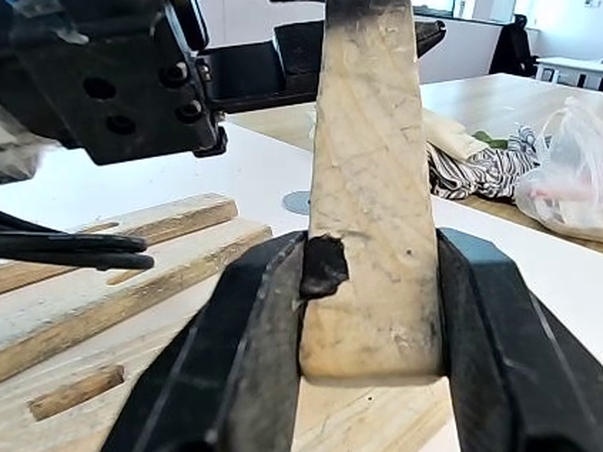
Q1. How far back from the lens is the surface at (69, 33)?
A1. 11.6cm

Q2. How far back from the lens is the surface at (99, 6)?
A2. 11.5cm

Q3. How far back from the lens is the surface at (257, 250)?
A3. 8.7cm

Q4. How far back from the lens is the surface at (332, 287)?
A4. 8.9cm

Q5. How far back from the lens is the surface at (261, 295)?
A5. 7.1cm

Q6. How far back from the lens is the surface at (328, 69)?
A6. 12.4cm

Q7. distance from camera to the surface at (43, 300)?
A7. 28.7cm

